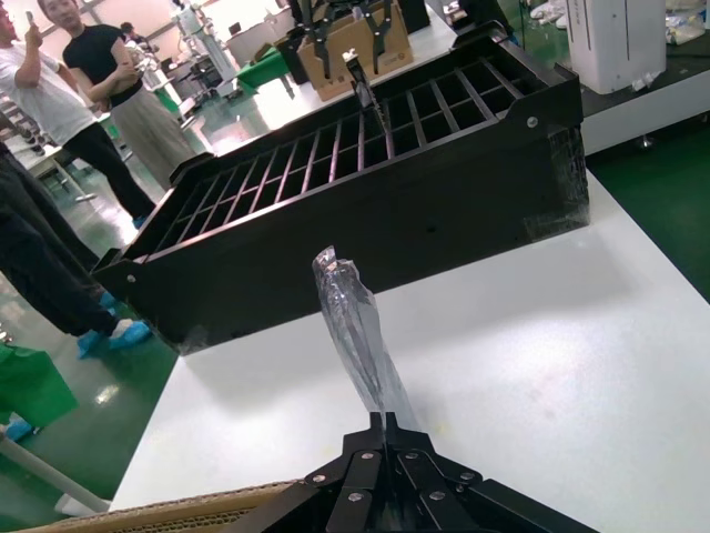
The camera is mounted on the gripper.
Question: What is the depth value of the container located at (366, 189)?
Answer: 450 millimetres, roughly.

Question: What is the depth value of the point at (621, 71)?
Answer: 1493 millimetres, roughly.

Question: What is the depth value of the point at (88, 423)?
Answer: 1856 millimetres, roughly.

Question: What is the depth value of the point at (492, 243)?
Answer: 489 millimetres, roughly.

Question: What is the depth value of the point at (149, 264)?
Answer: 509 millimetres, roughly.

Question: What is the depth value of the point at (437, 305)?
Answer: 479 millimetres, roughly.

